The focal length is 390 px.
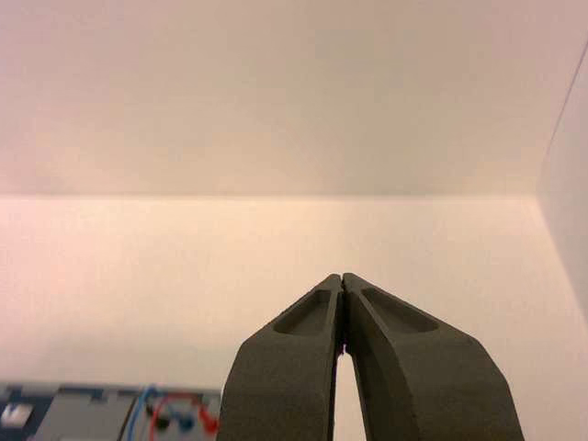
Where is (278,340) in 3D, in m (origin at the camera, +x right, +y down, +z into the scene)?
(-0.003, 0.026, 0.086)

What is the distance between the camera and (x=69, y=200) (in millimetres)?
707

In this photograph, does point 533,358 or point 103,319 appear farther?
point 103,319

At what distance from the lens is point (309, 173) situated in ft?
2.028

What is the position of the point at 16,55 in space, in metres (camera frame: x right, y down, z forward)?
(-0.371, -0.222, 0.547)

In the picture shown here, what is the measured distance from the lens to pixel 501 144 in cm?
55.4

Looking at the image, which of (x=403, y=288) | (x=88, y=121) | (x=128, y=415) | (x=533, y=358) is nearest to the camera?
(x=128, y=415)

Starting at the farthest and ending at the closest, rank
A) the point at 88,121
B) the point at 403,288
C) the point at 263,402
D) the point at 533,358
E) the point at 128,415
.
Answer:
1. the point at 88,121
2. the point at 403,288
3. the point at 533,358
4. the point at 128,415
5. the point at 263,402

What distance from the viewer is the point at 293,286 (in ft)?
1.727

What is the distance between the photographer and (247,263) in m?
0.563

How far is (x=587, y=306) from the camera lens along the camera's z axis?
467mm

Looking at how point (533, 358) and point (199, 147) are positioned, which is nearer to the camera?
point (533, 358)

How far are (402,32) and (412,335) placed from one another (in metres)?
0.474

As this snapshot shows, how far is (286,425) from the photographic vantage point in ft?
0.227

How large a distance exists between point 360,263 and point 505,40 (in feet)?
1.111

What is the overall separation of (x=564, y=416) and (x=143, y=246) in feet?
1.906

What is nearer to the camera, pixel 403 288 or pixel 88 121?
pixel 403 288

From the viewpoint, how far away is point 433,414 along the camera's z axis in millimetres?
68

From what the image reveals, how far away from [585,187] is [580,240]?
2.71 inches

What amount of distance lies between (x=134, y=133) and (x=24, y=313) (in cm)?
29.0

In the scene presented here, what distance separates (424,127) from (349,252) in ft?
0.685

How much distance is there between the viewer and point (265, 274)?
54.7 cm

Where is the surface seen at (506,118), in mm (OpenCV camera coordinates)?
(300, -143, 529)
